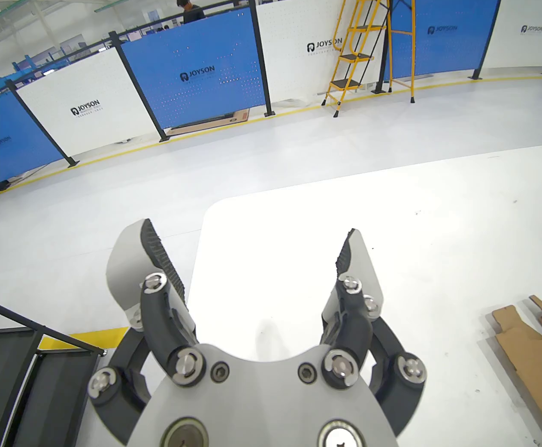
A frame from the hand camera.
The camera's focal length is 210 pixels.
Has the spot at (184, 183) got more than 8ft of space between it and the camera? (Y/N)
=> N
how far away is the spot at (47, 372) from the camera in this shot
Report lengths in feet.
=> 3.1ft
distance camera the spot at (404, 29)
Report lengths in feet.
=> 7.0ft
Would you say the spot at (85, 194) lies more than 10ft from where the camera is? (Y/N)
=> N
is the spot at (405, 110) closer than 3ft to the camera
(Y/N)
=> N
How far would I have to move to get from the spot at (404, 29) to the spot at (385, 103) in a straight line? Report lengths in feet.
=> 2.5ft
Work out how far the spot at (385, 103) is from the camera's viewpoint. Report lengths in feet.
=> 7.8ft
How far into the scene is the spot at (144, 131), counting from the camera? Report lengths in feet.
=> 8.2ft
